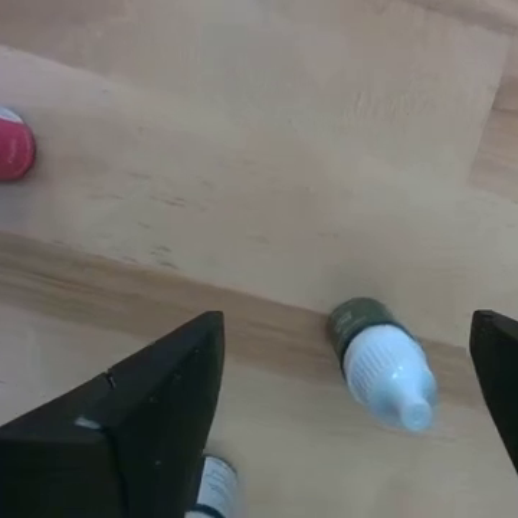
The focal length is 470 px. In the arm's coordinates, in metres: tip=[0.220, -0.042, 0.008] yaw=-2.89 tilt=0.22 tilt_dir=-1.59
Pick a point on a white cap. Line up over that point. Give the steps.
White cap: pixel (389, 374)
Going straight down, the gripper lands at: (359, 339)
Gap right in the picture ~ 0.004 m
Gap up in the picture ~ -0.002 m
Picture right, in the arm's axes = (cos(yaw), sin(yaw)) = (cos(-2.89), sin(-2.89)) = (-0.969, -0.249)
Picture up, in the arm's axes = (-sin(yaw), cos(yaw)) = (0.249, -0.969)
Move = gap right * picture right + gap up * picture up = 0.004 * (-0.969, -0.249) + (-0.002) * (0.249, -0.969) = (-0.004, 0.001) m
New position = tip + move = (0.220, -0.042) + (-0.004, 0.001) = (0.216, -0.041) m
Length of the move = sqrt((-0.004)**2 + 0.001**2) = 0.004 m
Already lined up (within 0.02 m)? 0.004 < 0.02, so yes
